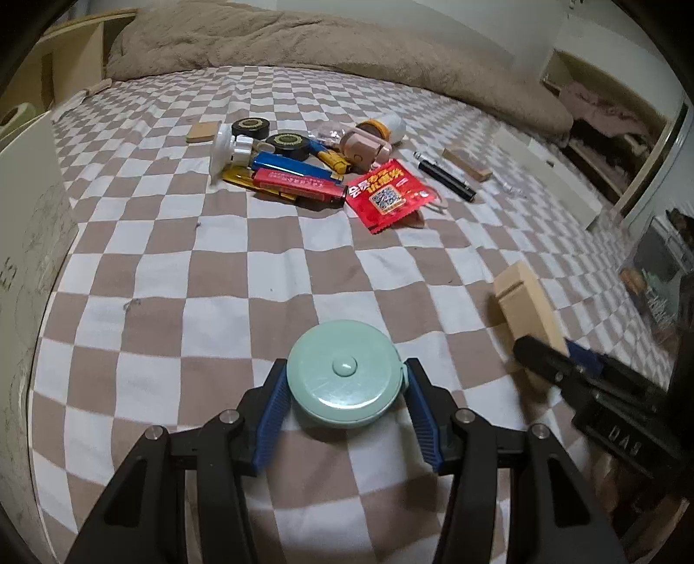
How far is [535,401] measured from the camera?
0.143 meters

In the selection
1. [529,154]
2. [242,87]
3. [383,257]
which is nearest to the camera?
[383,257]

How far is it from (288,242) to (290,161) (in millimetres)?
92

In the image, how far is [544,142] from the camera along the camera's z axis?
806mm

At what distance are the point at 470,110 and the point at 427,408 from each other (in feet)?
3.252

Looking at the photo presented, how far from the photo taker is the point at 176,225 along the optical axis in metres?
0.169

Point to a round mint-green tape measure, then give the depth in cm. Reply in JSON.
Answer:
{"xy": [344, 374], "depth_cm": 10.7}

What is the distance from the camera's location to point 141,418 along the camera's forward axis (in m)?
0.092

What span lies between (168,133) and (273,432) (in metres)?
0.389

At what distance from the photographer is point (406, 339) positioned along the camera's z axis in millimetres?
155

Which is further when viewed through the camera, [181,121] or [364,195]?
[181,121]

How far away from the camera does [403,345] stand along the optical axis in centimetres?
15.2

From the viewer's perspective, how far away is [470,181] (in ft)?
1.044

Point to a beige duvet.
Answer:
[304,44]

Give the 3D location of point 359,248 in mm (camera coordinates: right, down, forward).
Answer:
(11, -36, 191)

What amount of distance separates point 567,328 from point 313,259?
247 millimetres

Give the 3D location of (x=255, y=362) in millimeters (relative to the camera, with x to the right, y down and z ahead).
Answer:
(-45, 33, 127)

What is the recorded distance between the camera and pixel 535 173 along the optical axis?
0.448 meters

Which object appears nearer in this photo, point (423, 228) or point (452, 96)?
point (423, 228)
